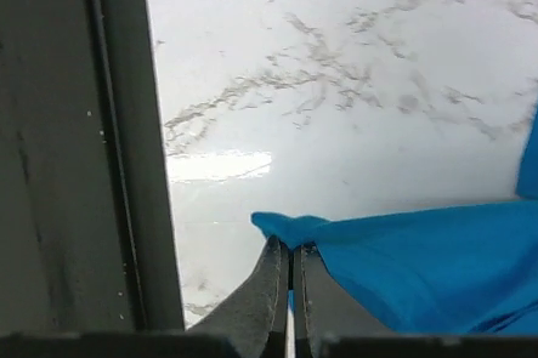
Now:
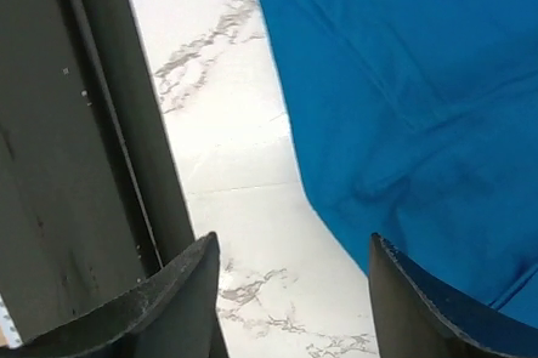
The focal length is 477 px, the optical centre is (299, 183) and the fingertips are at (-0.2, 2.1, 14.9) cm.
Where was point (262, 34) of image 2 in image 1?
[255, 105]
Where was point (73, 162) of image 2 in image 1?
[79, 187]
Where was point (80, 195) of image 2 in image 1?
[80, 216]
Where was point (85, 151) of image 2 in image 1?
[92, 179]
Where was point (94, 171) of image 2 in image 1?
[96, 197]
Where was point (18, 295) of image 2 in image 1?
[1, 294]
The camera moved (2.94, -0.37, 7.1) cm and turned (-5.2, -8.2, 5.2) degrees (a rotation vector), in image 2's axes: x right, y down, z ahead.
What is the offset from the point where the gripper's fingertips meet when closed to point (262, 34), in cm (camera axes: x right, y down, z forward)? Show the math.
Same point in image 1: (255, 105)
Lens distortion: small
With the camera's turn undone = (255, 105) rotated by (5.2, 8.2, -5.2) degrees = (314, 61)
Parallax in x = 314 - 262 = 52 px
Pixels from centre = 314 - 299 = 15 px
Depth = (focal length * move right - pixels from centre * move ahead) / parallax = (477 * 2.94 - 15 * 7.1) / 52 = (1402.38 - 106.5) / 52 = 1295.88 / 52 = 24.9 cm
Right of the camera = (x - centre x) * depth / focal length = (262 - 299) * 24.9 / 477 = -1.9 cm
Down from the camera = (y - centre y) * depth / focal length = (34 - 183) * 24.9 / 477 = -7.8 cm
Offset = (right, down, depth) - fingertips = (-1.9, -7.8, 24.9) - (-0.2, 2.1, 14.9) = (-1.7, -9.9, 10.0) cm
Between the fingers? no
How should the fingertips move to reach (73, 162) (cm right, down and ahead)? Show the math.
Same point in image 1: (79, 187)
Lens distortion: small
With the camera's turn undone = (79, 187) rotated by (5.2, 8.2, -5.2) degrees = (156, 160)
Parallax in x = 156 - 73 = 83 px
Pixels from centre = 156 - 299 = -143 px
Depth = (focal length * move right - pixels from centre * move ahead) / parallax = (477 * 2.94 - (-143) * 7.1) / 83 = (1402.38 - (-1015.3)) / 83 = 2417.68 / 83 = 29.1 cm
Right of the camera = (x - centre x) * depth / focal length = (73 - 299) * 29.1 / 477 = -13.8 cm
Down from the camera = (y - centre y) * depth / focal length = (162 - 183) * 29.1 / 477 = -1.3 cm
Offset = (right, down, depth) - fingertips = (-13.8, -1.3, 29.1) - (-0.2, 2.1, 14.9) = (-13.6, -3.4, 14.2) cm
Between the fingers? no
